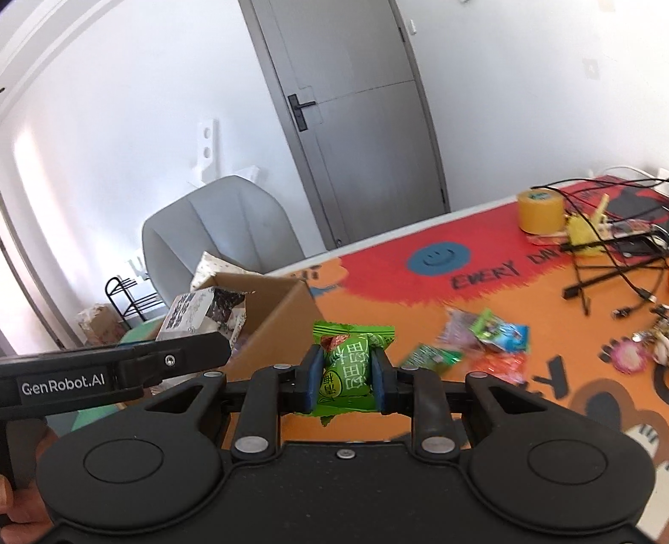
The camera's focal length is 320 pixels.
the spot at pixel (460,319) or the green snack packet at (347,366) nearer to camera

green snack packet at (347,366)

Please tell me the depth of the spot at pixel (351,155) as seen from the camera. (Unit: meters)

1.847

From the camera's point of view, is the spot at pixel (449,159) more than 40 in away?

Yes.

